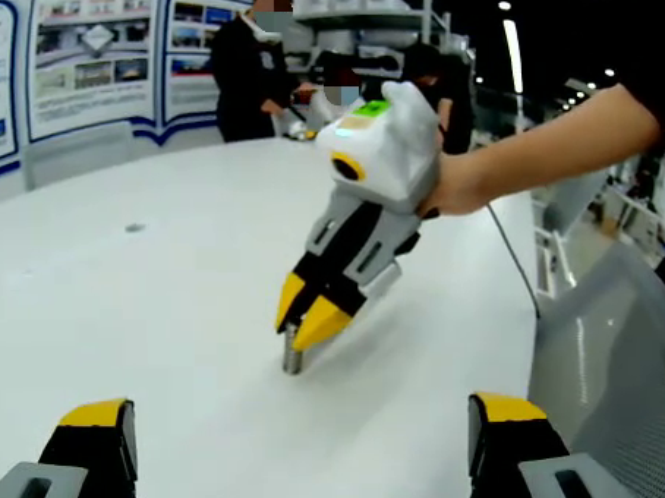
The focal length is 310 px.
The scene depth at the spot at pixel (482, 98) is 419 cm.
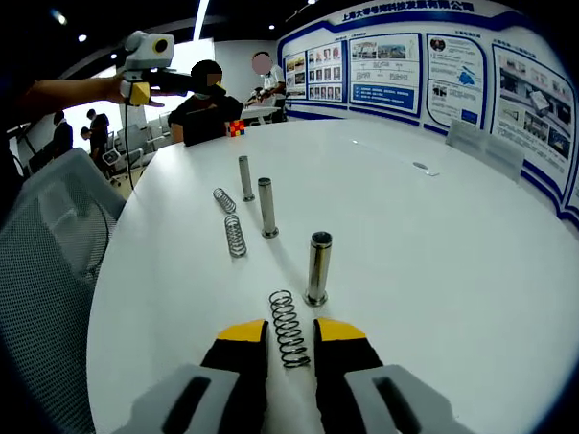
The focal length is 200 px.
The scene depth at the spot at pixel (163, 249) is 18 cm.
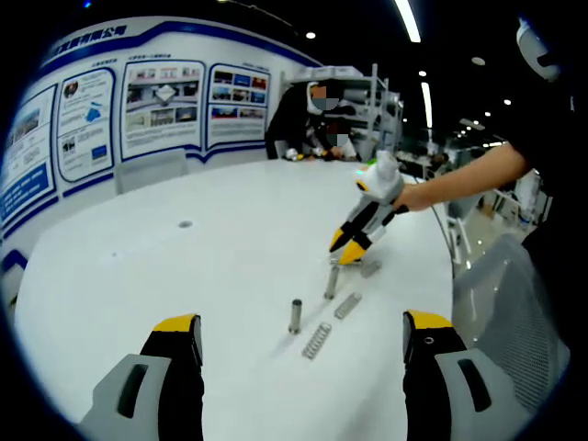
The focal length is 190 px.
The scene depth at the spot at pixel (233, 197) is 63 cm.
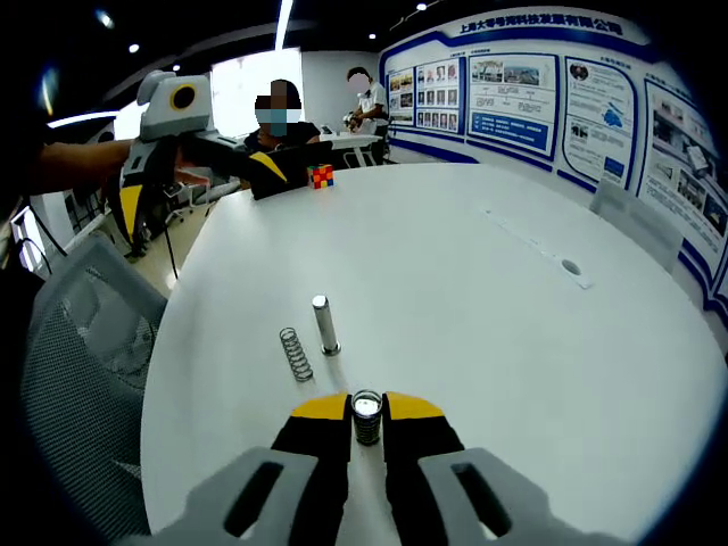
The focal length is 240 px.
The scene depth at the spot at pixel (182, 305) is 25 cm.
